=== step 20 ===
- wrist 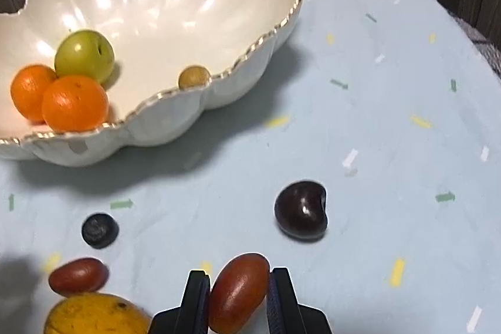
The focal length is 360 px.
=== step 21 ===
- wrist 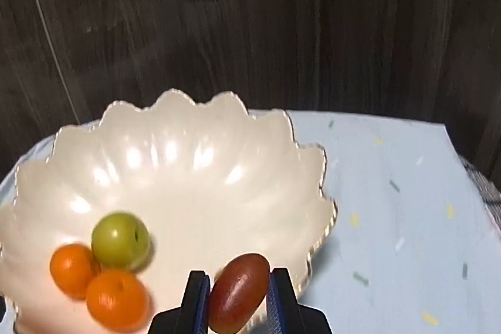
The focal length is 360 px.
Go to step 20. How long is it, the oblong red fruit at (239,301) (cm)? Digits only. 3.0
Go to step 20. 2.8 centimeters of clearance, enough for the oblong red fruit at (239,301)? yes
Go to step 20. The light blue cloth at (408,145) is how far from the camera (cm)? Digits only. 21.1
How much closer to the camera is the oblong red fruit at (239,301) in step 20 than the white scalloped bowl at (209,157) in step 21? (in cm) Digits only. 25.4
